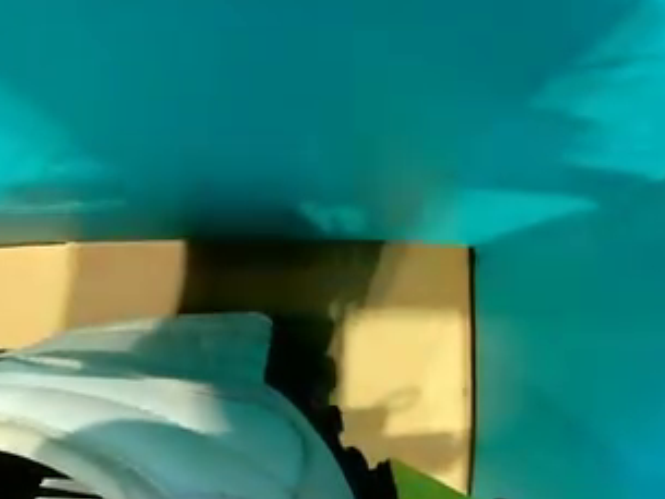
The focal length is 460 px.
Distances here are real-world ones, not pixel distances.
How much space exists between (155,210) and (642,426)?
128 mm

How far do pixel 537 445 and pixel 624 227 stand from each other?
0.07m

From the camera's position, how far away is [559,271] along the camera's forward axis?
0.359ft

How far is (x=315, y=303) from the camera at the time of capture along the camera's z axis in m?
0.15

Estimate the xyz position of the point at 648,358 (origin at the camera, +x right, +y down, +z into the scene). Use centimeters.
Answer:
(6.3, 2.1, 7.5)

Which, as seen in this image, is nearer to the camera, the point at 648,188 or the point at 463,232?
the point at 648,188

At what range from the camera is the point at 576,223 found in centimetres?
10.2

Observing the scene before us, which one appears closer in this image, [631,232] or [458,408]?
[631,232]

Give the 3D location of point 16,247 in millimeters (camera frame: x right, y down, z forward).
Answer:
(-118, -3, 144)

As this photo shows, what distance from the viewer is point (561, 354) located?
10.7cm

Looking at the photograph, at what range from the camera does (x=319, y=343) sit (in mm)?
153

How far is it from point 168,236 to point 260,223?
0.111ft

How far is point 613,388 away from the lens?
0.280 feet

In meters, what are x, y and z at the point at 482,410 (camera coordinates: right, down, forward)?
(0.053, 0.057, 0.150)

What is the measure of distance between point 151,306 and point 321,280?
5.9cm

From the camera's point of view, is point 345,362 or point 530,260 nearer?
point 530,260

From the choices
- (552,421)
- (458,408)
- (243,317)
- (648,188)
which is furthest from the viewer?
(458,408)

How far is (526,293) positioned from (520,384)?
2.8 centimetres

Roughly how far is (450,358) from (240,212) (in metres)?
0.09

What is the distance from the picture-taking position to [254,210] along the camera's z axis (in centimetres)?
12.1

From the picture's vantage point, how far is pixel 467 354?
159 mm

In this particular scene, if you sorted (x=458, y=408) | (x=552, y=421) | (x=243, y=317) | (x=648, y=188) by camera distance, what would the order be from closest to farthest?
(x=648, y=188)
(x=552, y=421)
(x=243, y=317)
(x=458, y=408)

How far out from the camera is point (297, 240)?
155 millimetres
